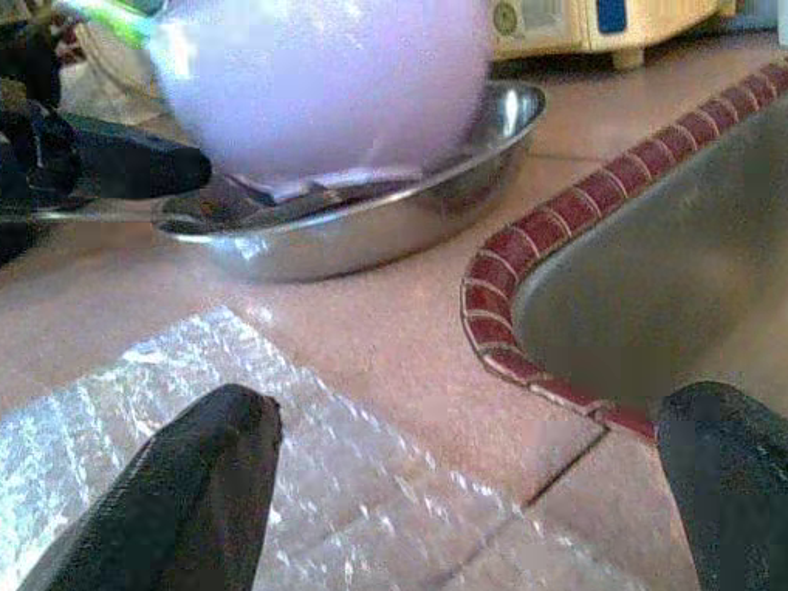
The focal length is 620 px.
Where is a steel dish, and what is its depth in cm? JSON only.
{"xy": [394, 209], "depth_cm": 22.0}
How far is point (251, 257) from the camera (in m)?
0.240
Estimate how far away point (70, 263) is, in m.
0.365
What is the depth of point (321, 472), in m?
0.147
